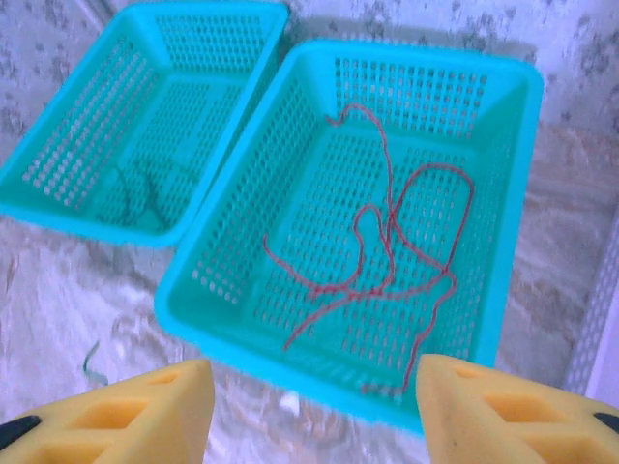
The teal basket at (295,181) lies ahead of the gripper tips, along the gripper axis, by 14.5 inches.
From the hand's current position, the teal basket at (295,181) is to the left.
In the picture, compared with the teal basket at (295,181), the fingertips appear lower.
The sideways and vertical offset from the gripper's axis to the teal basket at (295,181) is 0.7 inches left and 2.6 inches down.
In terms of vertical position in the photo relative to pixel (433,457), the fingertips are further up.
